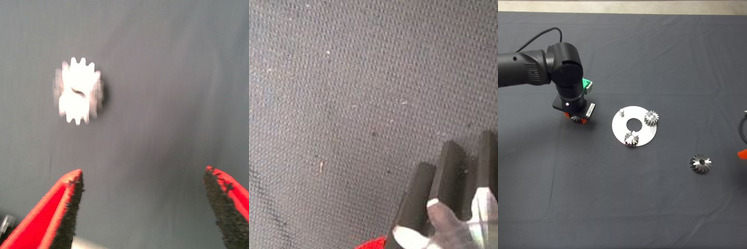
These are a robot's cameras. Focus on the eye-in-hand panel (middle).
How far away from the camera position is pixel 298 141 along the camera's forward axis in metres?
0.105

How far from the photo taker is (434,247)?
72 mm

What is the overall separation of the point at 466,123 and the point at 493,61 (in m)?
0.015

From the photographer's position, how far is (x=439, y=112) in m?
0.094

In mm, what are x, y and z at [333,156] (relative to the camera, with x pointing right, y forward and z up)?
(-9, 104, -8)

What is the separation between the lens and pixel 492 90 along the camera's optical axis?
89 millimetres

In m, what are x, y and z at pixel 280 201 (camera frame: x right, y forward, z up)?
(-0.023, 0.113, -0.019)

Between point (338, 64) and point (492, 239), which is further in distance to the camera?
point (338, 64)

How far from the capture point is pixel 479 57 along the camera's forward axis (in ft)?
0.286

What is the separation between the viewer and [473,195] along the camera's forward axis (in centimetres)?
7.0

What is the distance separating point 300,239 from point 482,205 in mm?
62

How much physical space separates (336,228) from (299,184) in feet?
0.048

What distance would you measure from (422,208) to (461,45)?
3.4 cm

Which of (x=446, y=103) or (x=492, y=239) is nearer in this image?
(x=492, y=239)

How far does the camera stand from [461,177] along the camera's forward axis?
8.3 centimetres

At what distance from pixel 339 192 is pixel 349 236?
0.51 inches

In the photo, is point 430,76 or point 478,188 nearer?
point 478,188

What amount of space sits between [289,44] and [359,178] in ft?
0.111

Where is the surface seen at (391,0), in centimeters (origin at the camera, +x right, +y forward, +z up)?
(0.4, 8.7, 2.4)

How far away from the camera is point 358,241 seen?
112mm

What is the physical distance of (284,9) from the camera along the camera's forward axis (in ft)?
0.308
